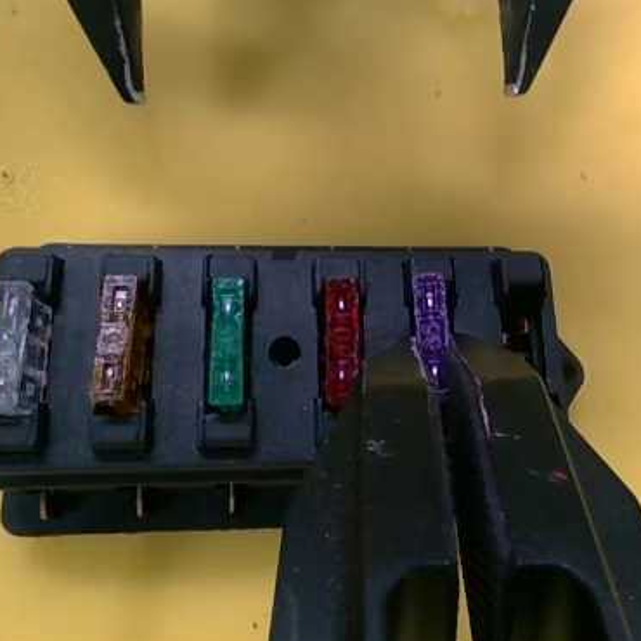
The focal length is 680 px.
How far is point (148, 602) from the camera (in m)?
0.119
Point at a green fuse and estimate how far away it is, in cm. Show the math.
Pixel: (227, 291)
Edges: (225, 411), (227, 279)
Size in pixels = sqrt((227 - 225)**2 + (411 - 279)**2) = 132 px
Actual size ~ 2.1 cm
Distance from the camera = focal length * actual size / size in pixels = 680 * 2.1 / 132 = 10.8 cm
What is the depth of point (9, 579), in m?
0.118
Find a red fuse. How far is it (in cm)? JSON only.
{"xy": [343, 291], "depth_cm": 11.0}
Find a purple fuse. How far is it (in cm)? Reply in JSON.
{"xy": [428, 284], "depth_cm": 10.9}
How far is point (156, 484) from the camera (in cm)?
10.3
